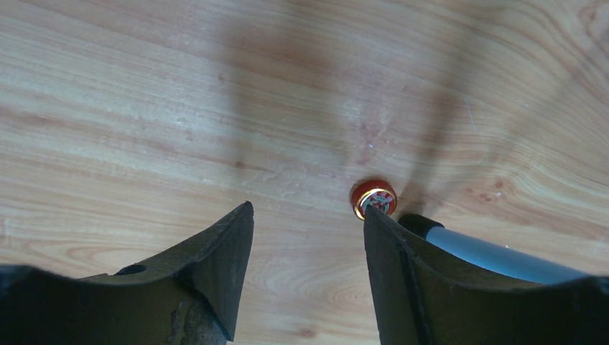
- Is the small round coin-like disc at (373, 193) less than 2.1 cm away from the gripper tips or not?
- nope
